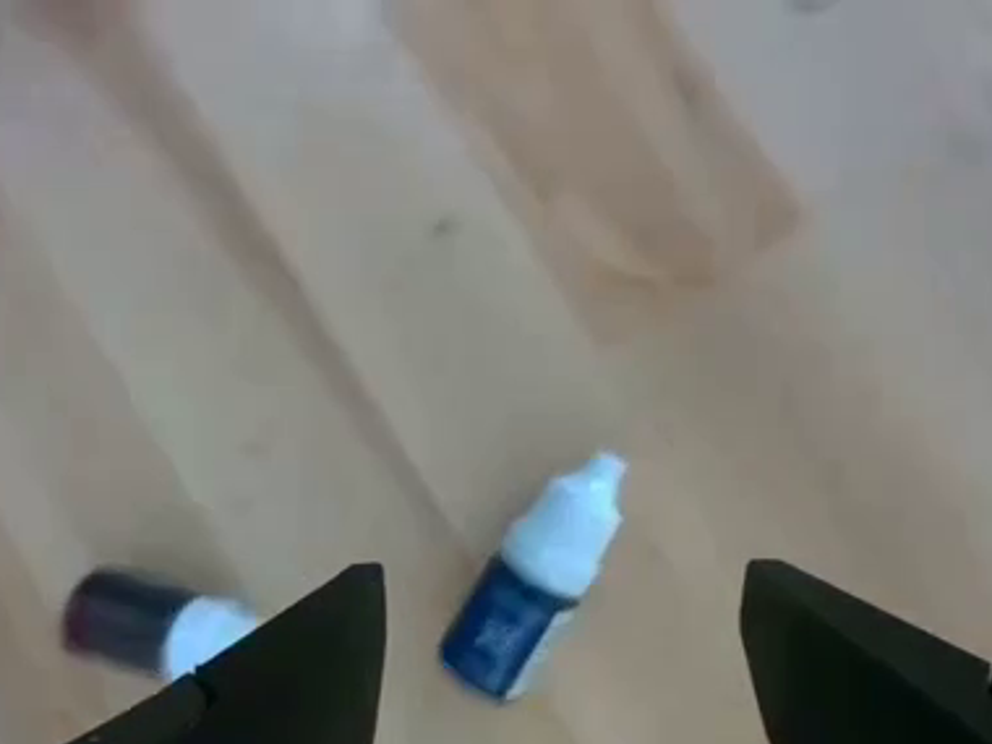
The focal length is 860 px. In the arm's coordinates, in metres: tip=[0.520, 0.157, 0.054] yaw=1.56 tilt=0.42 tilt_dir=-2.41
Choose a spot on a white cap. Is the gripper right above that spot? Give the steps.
White cap: pixel (567, 526)
Spot straight below the gripper: (639, 548)
Error right in the image ≈ -0.011 m
Error up in the image ≈ 0.006 m
Image right, in the arm's axes = (cos(yaw), sin(yaw)) = (cos(1.56), sin(1.56)) = (0.011, 1.000)
Image up, in the arm's axes = (-sin(yaw), cos(yaw)) = (-1.000, 0.011)
Move = error right * image right + error up * image up = -0.011 * (0.011, 1.000) + 0.006 * (-1.000, 0.011) = (-0.006, -0.011) m
New position = tip + move = (0.520, 0.157) + (-0.006, -0.011) = (0.514, 0.146) m
Distance to move = sqrt((-0.006)^2 + (-0.011)^2) = 0.013 m
Lined up (within 0.02 m)? 0.013 < 0.02, so yes
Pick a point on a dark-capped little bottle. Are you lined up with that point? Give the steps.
Dark-capped little bottle: pixel (152, 622)
Spot straight below the gripper: (639, 548)
Error right in the image ≈ -0.094 m
Error up in the image ≈ -0.016 m
Image right, in the arm's axes = (cos(yaw), sin(yaw)) = (cos(1.56), sin(1.56)) = (0.011, 1.000)
Image up, in the arm's axes = (-sin(yaw), cos(yaw)) = (-1.000, 0.011)
Move = error right * image right + error up * image up = -0.094 * (0.011, 1.000) + (-0.016) * (-1.000, 0.011) = (0.015, -0.094) m
New position = tip + move = (0.520, 0.157) + (0.015, -0.094) = (0.535, 0.063) m
Distance to move = sqrt(0.015^2 + (-0.094)^2) = 0.095 m
Lined up (within 0.02 m)? 0.095 >= 0.02, so no
